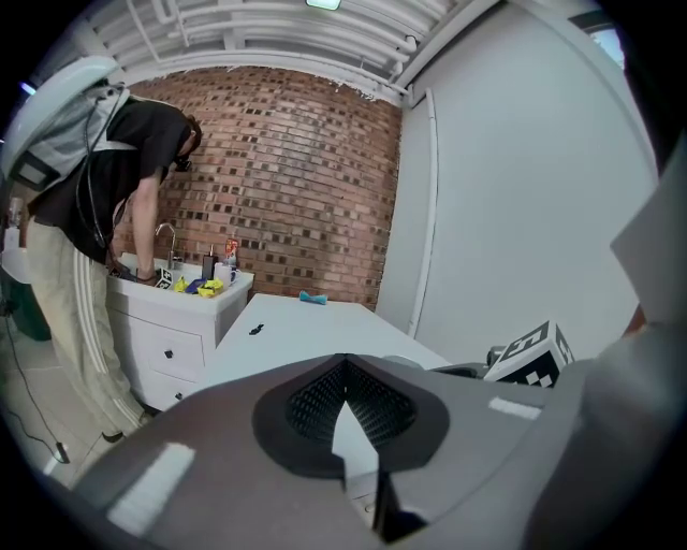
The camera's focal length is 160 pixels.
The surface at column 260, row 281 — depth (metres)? Around 0.904 metres.
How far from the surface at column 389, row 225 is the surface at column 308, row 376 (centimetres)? Around 116.9 centimetres.
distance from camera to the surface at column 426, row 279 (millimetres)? Around 744 millimetres.
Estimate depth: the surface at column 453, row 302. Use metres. Around 0.599 metres.
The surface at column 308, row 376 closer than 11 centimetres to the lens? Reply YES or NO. YES.
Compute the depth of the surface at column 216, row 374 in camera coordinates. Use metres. Around 0.216 metres.
